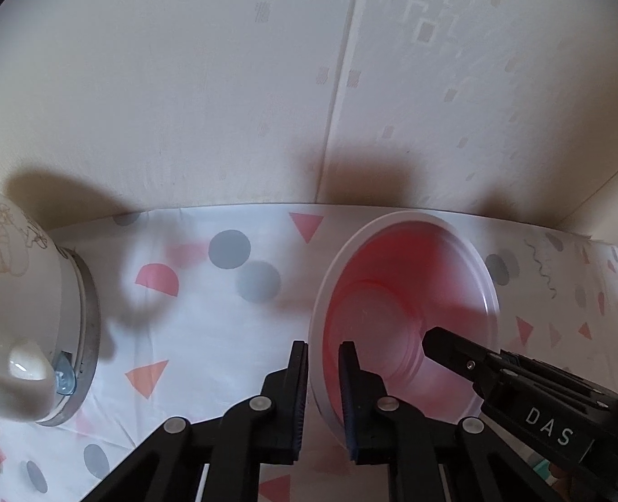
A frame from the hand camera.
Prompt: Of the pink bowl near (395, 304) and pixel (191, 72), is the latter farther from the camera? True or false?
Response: False.

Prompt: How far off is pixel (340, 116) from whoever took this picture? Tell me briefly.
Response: Pixel (340, 116) has a depth from the camera of 15.2 cm.

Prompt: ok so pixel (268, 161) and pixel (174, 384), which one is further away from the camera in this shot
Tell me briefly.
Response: Comparing pixel (268, 161) with pixel (174, 384), the object at greater depth is pixel (268, 161).

